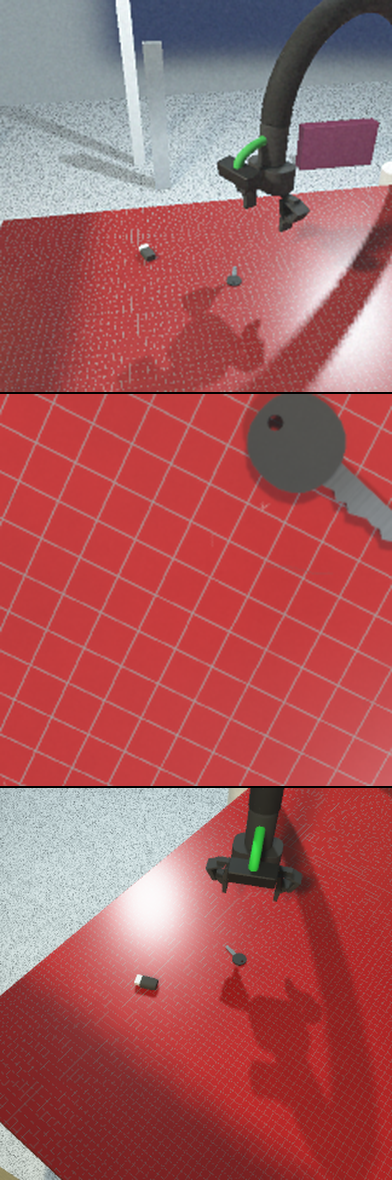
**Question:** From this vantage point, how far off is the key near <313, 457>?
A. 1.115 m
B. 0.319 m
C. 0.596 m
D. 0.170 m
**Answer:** D

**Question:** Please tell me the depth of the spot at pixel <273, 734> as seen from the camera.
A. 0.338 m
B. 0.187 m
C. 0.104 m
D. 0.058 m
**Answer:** B

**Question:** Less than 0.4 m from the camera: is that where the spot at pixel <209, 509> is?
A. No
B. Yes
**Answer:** B

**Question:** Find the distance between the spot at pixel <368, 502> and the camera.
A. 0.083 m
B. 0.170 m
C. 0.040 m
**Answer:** B

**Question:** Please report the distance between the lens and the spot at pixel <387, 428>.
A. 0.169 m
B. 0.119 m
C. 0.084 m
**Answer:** A

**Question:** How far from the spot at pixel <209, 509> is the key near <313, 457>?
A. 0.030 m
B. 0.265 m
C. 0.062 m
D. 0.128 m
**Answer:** A

